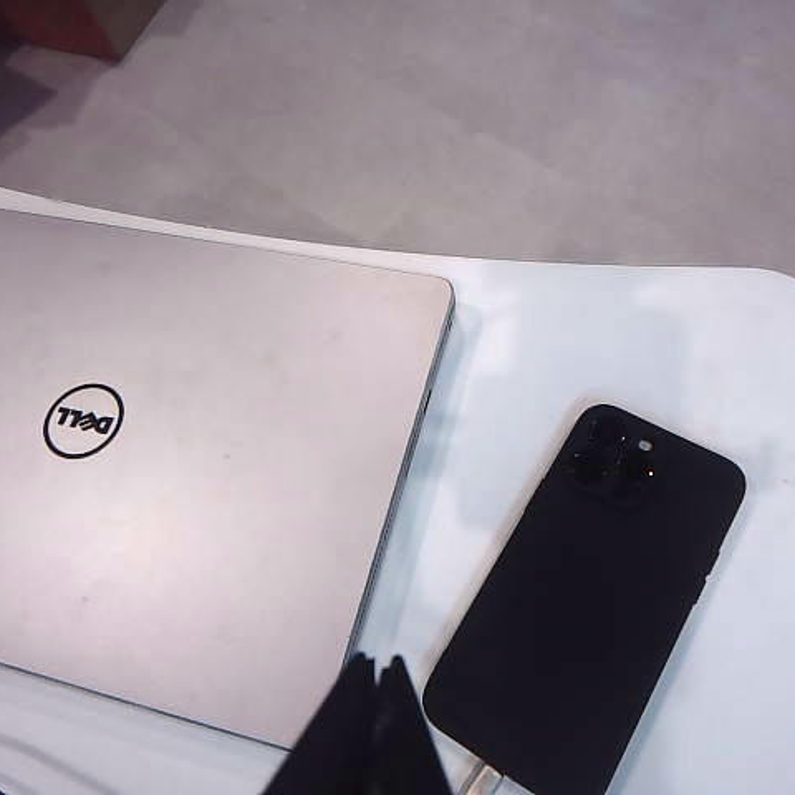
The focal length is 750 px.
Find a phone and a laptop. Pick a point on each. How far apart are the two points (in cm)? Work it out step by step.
Phone: at (592, 587), depth ~ 32.3 cm
Laptop: at (163, 449), depth ~ 36.2 cm
Difference in the image plane ~ 20.6 cm
Depth difference = 36.2 - 32.3 = 3.9 cm
Distance = sqrt(difference in the image plane**2 + depth difference**2) = sqrt(20.6**2 + 3.9**2) = 21.0 cm
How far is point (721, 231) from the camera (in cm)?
122.9
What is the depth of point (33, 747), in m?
0.328
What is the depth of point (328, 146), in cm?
140.5
